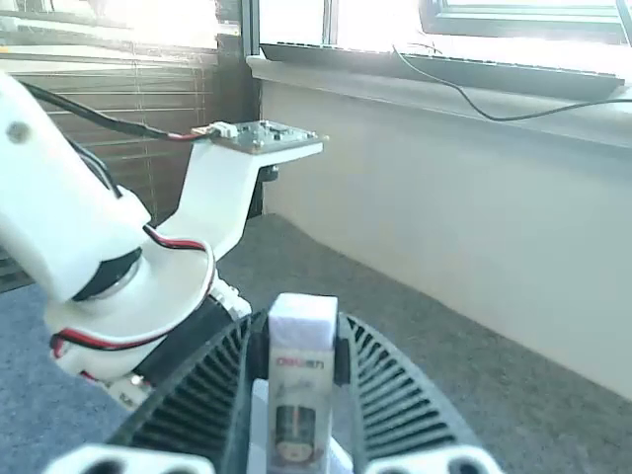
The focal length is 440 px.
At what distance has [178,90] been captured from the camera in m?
0.628

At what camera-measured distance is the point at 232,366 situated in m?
0.100

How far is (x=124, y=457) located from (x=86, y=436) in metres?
0.375

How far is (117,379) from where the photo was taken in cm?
13.5

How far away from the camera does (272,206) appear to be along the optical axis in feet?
2.512

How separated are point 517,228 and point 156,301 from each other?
0.409 meters

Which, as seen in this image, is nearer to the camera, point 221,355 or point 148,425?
point 148,425

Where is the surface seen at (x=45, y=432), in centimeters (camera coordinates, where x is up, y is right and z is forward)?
(-16.5, -23.9, 37.7)

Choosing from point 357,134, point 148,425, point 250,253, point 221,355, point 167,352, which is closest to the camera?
point 148,425

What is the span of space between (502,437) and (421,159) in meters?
0.298

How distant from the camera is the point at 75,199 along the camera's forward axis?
11.0 cm

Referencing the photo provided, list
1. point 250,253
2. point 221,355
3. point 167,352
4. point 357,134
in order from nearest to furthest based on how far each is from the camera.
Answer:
point 221,355 → point 167,352 → point 357,134 → point 250,253

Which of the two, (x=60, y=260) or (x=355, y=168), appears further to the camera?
(x=355, y=168)

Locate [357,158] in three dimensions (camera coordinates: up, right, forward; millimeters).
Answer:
(104, 39, 588)

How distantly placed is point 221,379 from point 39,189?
0.200 feet

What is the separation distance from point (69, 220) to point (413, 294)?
1.695 ft

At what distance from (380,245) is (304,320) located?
19.79 inches

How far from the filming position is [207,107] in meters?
0.664

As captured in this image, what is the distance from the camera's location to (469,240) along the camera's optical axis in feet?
1.663

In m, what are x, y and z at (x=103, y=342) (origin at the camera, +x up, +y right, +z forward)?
(-0.029, -0.062, 0.124)

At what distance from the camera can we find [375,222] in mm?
605

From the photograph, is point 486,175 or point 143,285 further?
point 486,175

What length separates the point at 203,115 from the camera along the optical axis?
0.663 meters
